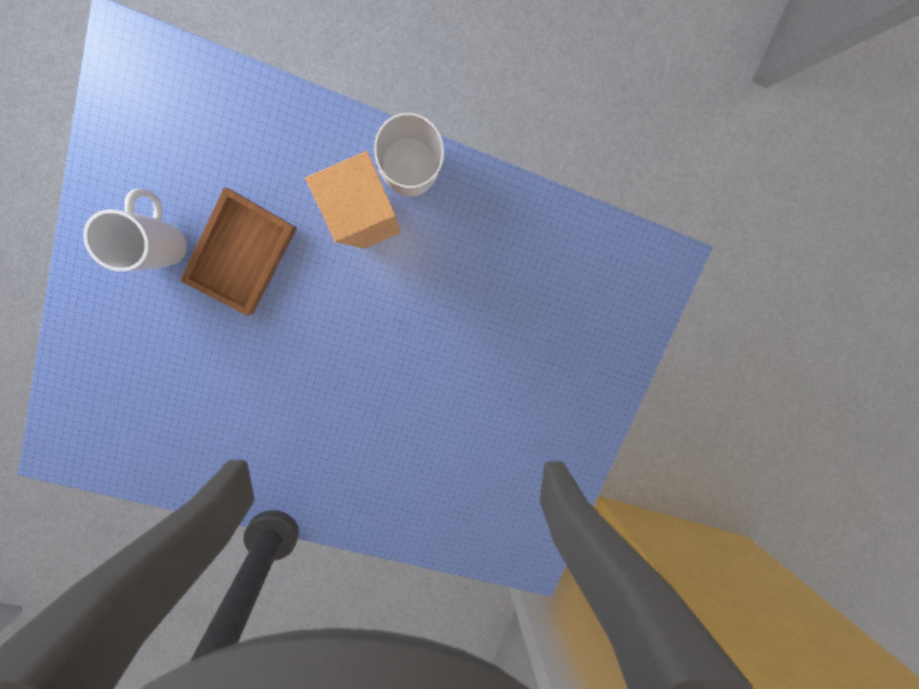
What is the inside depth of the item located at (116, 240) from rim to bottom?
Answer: 9.4 cm
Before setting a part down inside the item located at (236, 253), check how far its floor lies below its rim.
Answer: 1.5 cm
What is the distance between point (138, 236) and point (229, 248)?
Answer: 12.4 cm
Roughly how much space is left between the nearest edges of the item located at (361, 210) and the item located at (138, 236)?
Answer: 23.8 cm
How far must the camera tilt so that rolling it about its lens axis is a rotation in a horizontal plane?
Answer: 14°
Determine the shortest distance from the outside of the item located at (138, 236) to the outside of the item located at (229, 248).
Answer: 1.6 cm
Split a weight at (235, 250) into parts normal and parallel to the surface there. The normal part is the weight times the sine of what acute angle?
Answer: 90°
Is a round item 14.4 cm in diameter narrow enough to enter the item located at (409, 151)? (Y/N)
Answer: N
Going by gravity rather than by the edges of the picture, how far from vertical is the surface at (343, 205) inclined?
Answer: 90°
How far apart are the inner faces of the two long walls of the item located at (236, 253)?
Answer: 8.6 cm
